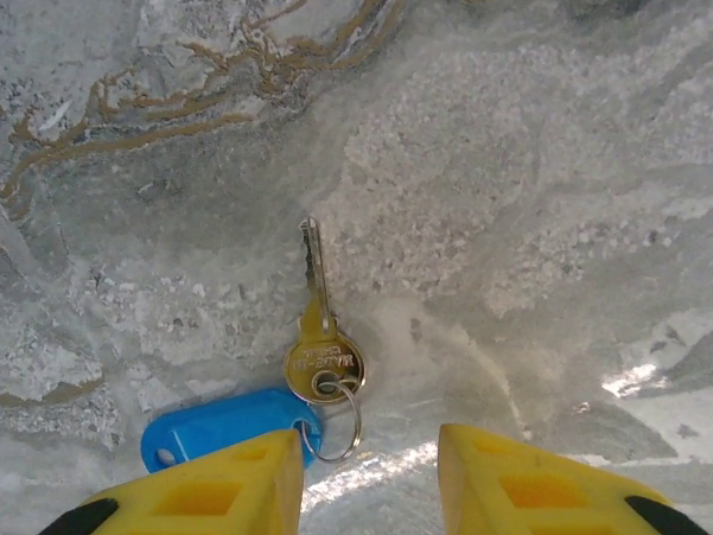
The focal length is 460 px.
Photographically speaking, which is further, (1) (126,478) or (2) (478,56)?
(1) (126,478)

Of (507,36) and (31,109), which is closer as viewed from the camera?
(507,36)

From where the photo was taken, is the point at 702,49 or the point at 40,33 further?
the point at 40,33

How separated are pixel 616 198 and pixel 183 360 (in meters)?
0.102

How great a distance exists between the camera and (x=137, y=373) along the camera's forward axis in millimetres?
116

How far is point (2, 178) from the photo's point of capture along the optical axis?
112 millimetres

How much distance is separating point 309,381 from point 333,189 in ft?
0.143

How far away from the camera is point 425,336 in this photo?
0.331 ft

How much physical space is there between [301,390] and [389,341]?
2.3 centimetres

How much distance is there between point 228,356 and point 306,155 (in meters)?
0.050

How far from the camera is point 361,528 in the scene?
0.371 feet

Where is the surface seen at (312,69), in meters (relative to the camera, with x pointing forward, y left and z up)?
(0.095, 0.009, 0.040)

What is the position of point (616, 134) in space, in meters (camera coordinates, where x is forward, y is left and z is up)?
(0.087, -0.050, 0.025)

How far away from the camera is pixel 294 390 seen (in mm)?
106

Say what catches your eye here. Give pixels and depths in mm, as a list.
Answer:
- tabletop (554,167): 90 mm

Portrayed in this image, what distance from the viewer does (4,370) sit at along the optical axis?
12.3cm

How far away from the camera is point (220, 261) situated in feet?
0.348

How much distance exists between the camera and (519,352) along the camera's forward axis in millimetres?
98
